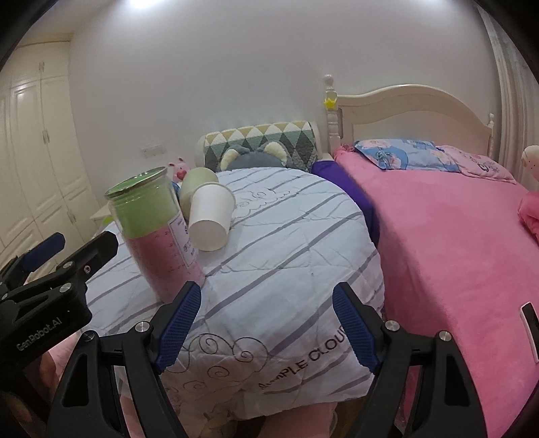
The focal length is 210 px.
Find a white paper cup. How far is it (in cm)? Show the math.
Location: (212, 201)
Edge pixels: (190, 214), (231, 218)
Span in the image = √((231 − 190)² + (218 − 214)²) = 41 px
Actual span ≈ 5.5 cm
Distance = focal length × actual span / span in the image = 210 × 5.5 / 41 = 28.2 cm
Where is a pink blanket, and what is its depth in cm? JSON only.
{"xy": [433, 235], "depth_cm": 44.2}
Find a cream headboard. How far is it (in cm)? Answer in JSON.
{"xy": [395, 111], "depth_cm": 100.5}
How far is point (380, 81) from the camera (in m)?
0.932
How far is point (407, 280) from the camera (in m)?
0.431
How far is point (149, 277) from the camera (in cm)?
18.2
